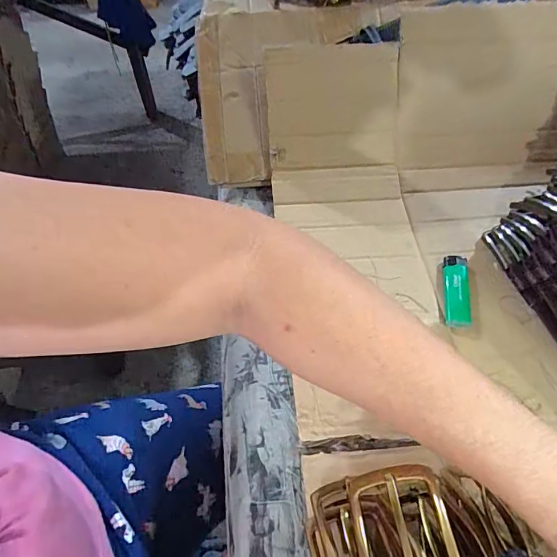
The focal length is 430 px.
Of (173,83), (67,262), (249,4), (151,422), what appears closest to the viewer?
(67,262)

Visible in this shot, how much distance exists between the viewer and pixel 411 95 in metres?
0.483

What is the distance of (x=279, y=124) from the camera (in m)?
0.479

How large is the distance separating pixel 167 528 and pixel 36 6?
104.70 inches

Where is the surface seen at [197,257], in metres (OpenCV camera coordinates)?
(-0.040, -0.011, 0.216)

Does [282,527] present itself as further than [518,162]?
No

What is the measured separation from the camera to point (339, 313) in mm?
220

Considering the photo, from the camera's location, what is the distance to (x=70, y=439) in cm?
41.9

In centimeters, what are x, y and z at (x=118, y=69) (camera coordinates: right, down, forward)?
(-86.7, -113.9, 230.7)

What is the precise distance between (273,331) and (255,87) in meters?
0.350

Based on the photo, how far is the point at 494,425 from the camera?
217mm

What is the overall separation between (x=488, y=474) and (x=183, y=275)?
18.2 centimetres

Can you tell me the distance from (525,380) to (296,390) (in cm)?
19.6

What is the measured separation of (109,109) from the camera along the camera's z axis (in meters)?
2.518

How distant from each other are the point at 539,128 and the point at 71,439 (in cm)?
60.7

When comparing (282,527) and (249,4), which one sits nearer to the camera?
(282,527)

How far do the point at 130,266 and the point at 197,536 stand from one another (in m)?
0.350

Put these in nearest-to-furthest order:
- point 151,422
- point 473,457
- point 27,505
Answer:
point 473,457
point 27,505
point 151,422

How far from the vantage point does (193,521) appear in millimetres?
432

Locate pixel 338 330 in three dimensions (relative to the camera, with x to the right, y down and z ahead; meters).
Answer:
(0.031, 0.027, 0.222)

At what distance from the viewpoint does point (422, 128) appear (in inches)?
19.43

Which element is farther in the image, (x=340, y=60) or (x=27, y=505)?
(x=340, y=60)

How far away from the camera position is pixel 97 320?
19.4 centimetres
